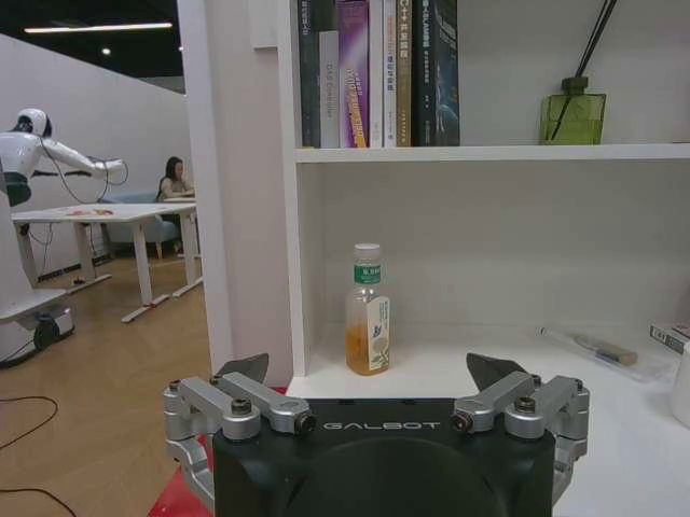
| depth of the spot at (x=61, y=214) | 3.1 meters |
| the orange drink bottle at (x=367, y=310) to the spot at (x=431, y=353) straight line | 0.2 meters |
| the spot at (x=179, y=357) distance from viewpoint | 2.5 meters |
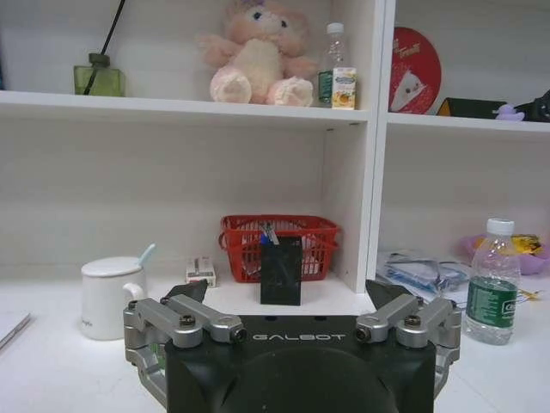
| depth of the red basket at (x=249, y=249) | 0.7 meters |
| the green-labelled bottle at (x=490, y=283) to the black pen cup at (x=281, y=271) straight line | 0.3 meters |
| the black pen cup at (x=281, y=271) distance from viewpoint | 0.6 meters |
